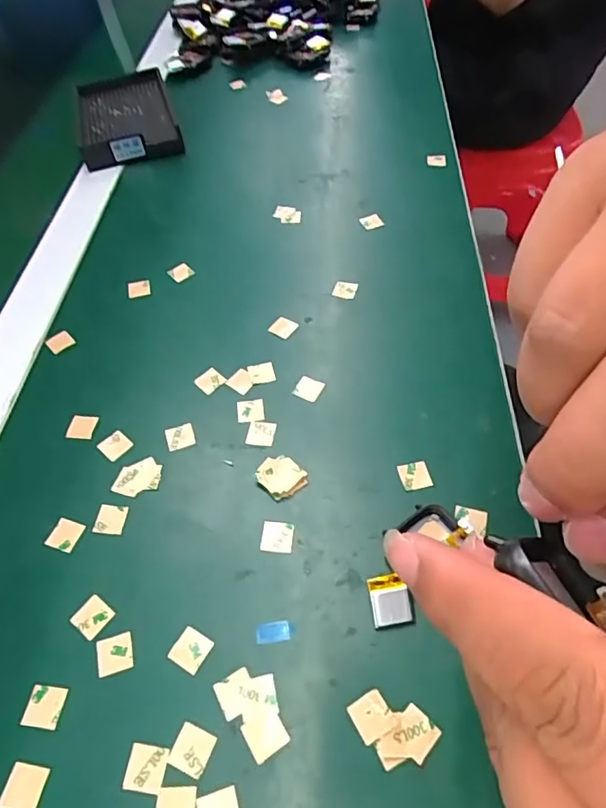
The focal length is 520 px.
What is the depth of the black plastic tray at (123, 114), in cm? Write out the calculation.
Edge pixels: (79, 147), (179, 127)
Real size ≈ 10.0 cm
Size in the image = √((179 − 79)² + (147 − 127)²) = 102 px
Depth = focal length × real size ÷ size in the image = 520 × 10.0 ÷ 102 = 51.0 cm
